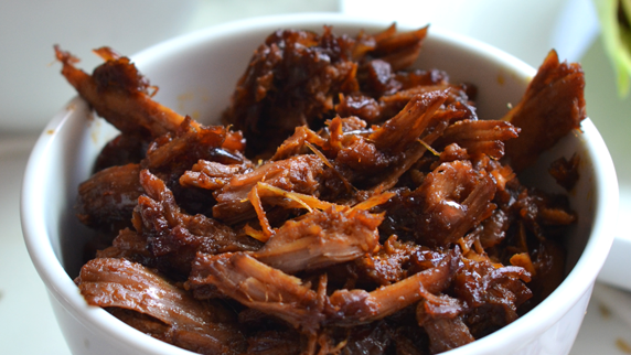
In this picture, how far from the camera is the white bowl of pulled pork at (319, 257)?
28.9 cm
Tell me how far into the scene the pulled pork at (327, 205) sits, measured from the camera.
29.6 cm
